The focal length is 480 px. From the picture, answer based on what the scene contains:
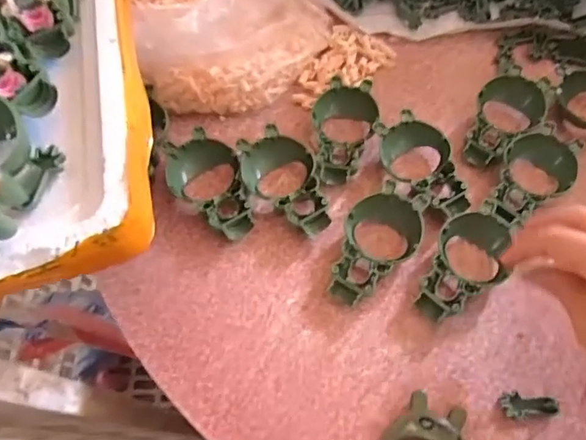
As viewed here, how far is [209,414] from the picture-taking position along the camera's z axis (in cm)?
34.2

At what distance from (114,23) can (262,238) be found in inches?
7.23

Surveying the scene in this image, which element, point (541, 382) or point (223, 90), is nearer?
point (541, 382)

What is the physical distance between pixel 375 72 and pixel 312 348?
275mm

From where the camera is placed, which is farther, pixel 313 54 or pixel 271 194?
pixel 313 54

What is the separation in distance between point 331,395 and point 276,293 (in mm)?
87

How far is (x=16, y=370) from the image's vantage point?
12.65 inches

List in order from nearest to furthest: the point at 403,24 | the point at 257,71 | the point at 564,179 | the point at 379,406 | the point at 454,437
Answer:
the point at 454,437
the point at 379,406
the point at 564,179
the point at 257,71
the point at 403,24

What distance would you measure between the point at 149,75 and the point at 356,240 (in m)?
0.243

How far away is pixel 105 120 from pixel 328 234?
18.7 centimetres

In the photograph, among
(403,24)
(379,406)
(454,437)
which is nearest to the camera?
(454,437)

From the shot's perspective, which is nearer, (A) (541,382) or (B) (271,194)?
(A) (541,382)

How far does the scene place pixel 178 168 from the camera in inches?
16.41

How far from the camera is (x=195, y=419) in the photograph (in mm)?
343

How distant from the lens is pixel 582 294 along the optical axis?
0.246 meters

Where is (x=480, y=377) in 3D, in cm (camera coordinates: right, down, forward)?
(13.7, 11.4, 33.1)

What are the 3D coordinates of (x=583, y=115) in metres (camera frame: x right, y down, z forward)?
(0.282, -0.101, 0.430)

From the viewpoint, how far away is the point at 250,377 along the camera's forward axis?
35.0 centimetres

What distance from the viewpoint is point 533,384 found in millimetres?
325

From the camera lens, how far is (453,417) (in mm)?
316

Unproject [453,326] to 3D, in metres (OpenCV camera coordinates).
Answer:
(0.123, 0.081, 0.350)

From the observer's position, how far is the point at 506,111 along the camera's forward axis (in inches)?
17.29

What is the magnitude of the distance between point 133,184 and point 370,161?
8.80 inches
